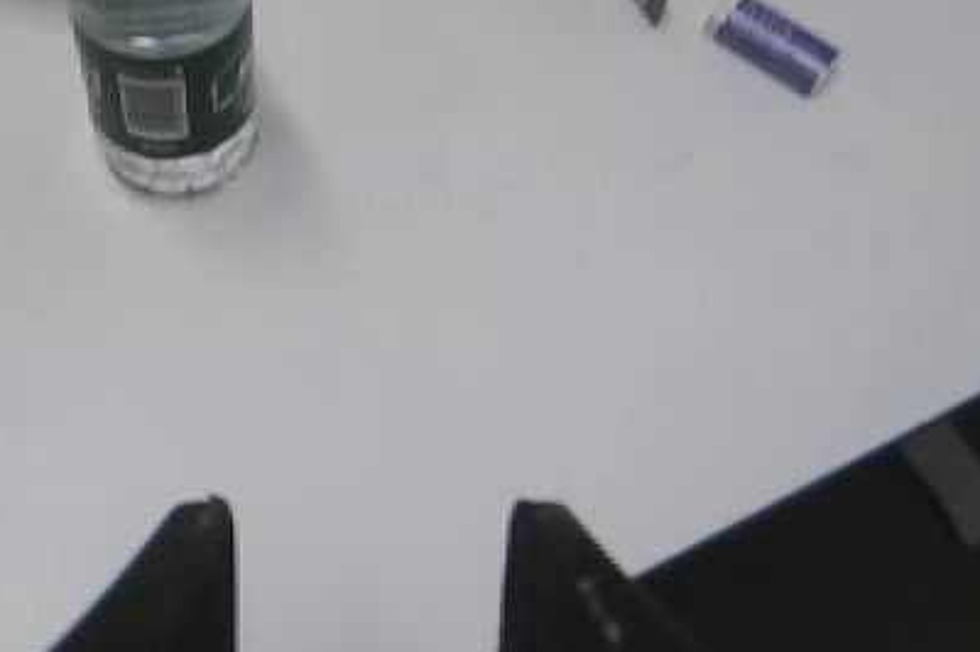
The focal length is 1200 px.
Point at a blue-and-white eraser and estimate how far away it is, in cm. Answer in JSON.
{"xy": [746, 25], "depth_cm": 47.5}
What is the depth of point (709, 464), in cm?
39.1
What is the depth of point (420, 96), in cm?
46.4
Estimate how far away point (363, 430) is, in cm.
39.1
